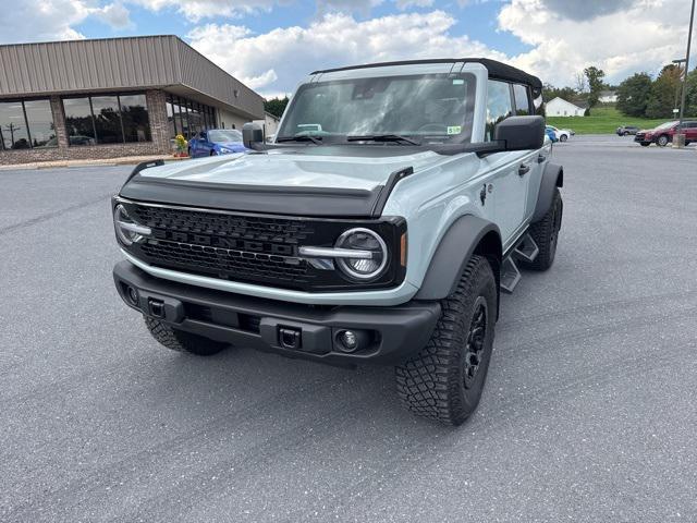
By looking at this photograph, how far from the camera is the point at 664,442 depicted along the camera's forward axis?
2.48 m

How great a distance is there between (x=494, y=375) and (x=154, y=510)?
80.1 inches

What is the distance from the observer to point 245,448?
2.54m

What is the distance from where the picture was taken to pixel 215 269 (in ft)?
7.82

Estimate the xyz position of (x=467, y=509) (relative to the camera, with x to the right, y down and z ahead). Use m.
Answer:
(0.49, 1.03, 2.12)

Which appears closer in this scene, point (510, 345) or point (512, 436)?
point (512, 436)

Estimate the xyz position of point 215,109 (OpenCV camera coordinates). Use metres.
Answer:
(-9.56, -10.89, 36.66)

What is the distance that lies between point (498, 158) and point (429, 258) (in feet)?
4.44

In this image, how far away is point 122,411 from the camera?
288 centimetres

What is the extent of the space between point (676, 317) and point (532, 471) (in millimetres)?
2442

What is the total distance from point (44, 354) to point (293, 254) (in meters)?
2.48

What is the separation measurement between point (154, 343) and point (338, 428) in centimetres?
176

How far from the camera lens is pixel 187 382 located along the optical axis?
3.18 m

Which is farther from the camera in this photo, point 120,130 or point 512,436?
point 120,130

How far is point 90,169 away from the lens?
17828 millimetres

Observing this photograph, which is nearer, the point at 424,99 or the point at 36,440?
the point at 36,440

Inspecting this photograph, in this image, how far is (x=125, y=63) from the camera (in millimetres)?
22297

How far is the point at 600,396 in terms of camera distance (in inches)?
114

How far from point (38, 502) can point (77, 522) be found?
0.83ft

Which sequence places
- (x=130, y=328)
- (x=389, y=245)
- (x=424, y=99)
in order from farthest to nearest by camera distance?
(x=130, y=328) > (x=424, y=99) > (x=389, y=245)

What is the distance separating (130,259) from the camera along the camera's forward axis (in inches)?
110

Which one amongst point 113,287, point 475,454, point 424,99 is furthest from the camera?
point 113,287

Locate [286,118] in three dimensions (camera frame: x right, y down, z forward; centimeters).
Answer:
(-47, -110, 392)
